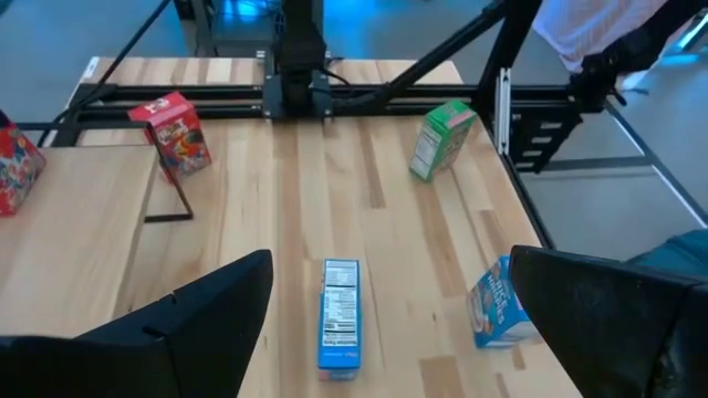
Let me know the depth of the shelf @ (x=76, y=221). [millimeters]

Approx. 335 millimetres

What's the straight distance from pixel (x=554, y=194) over to the shelf @ (x=76, y=221), in millimeters?

Approx. 2161 millimetres

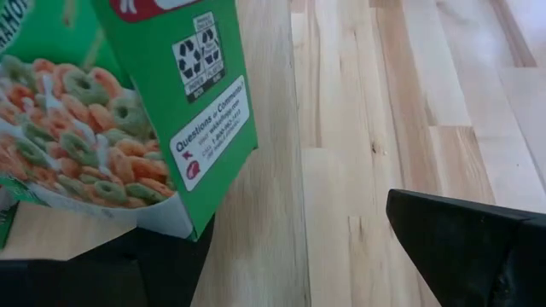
Let me know the depth of pixel (x=463, y=276). [millimeters]

Approx. 70 millimetres

What's the straight distance from pixel (x=165, y=233) over to pixel (x=463, y=276), in millimeters?

Approx. 79 millimetres

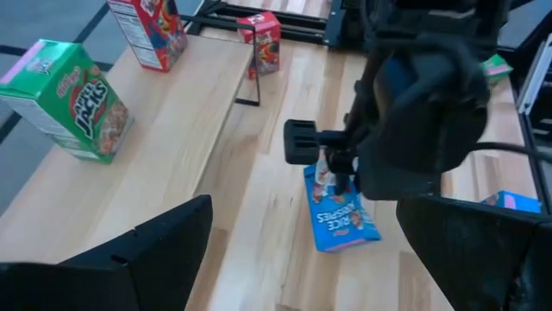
Let me know the depth of pixel (x=179, y=161). [millimeters]

Approx. 340 millimetres

What's the straight distance from the shelf @ (x=186, y=112) over to pixel (x=172, y=161), in millimeters?

Approx. 76 millimetres

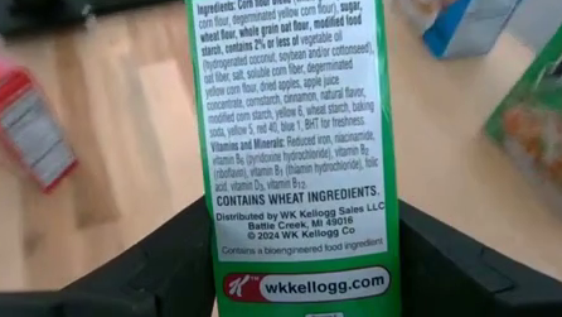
Let me know the depth of the green cereal box @ (x=290, y=140). [millimeters]

Approx. 84 millimetres

What's the straight distance from pixel (x=439, y=109) over to the green cereal box @ (x=290, y=140), in millimeters?

Approx. 203 millimetres

